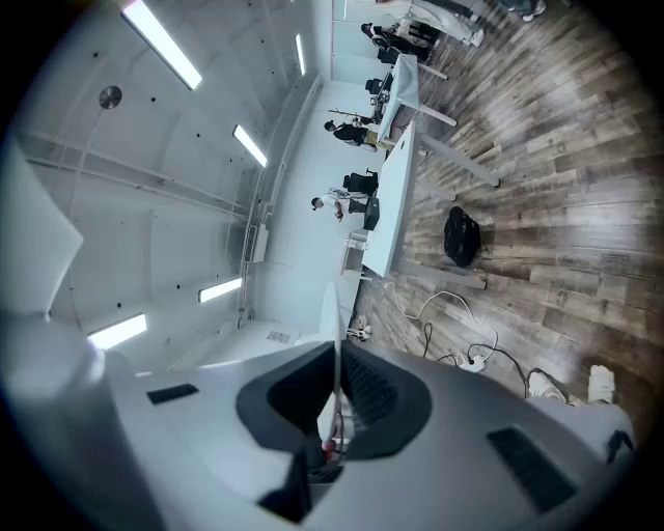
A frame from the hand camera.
Let me know the depth of point (232, 179).
[A] 1.87m [B] 2.86m
B
Estimate how far from the lens point (383, 260) is.
[A] 0.48m [B] 0.30m [C] 0.78m [D] 1.25m
C
What's farther from the viewpoint: point (300, 279) or point (375, 331)?
[A] point (300, 279) [B] point (375, 331)
A
